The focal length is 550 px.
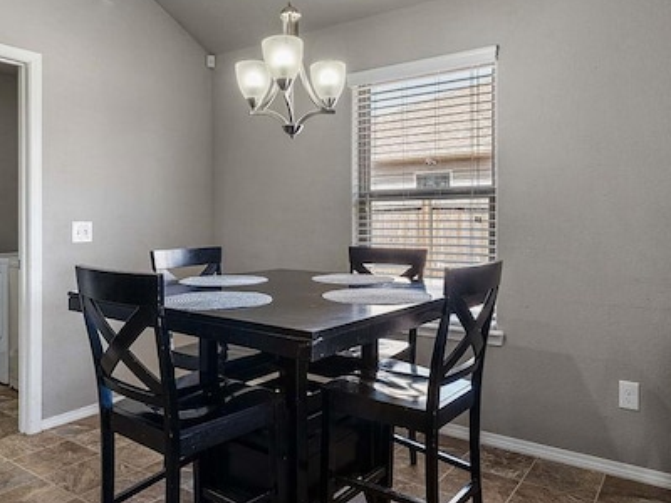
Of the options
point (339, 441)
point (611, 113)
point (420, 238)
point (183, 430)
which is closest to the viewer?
point (183, 430)

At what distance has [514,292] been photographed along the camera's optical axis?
2834 millimetres

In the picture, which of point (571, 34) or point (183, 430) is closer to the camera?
point (183, 430)

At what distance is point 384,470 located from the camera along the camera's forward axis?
230 centimetres

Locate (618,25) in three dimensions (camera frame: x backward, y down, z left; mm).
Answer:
(-2480, -1029, -1287)

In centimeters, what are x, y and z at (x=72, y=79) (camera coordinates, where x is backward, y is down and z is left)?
(-319, -101, 153)

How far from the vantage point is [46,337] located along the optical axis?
3.16 meters

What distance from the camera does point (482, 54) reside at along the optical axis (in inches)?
112

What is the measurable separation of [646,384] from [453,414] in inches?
46.0

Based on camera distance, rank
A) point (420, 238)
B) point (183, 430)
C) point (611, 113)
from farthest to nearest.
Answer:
1. point (420, 238)
2. point (611, 113)
3. point (183, 430)

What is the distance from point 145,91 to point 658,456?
11.5ft

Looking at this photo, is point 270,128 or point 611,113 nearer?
point 611,113

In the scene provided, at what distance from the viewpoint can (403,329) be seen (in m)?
1.88

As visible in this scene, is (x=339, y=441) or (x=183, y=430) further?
(x=339, y=441)

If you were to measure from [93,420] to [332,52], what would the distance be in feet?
8.70

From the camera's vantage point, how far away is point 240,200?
394 cm

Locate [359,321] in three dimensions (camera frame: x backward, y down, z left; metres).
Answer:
(-1.68, 0.21, -0.07)

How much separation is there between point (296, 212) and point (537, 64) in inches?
67.2

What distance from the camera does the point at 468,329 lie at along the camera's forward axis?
5.93 feet

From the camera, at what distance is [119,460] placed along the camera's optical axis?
276cm

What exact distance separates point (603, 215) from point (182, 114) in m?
2.78

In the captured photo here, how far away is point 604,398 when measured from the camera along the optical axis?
260 cm

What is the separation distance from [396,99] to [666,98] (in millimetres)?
1380
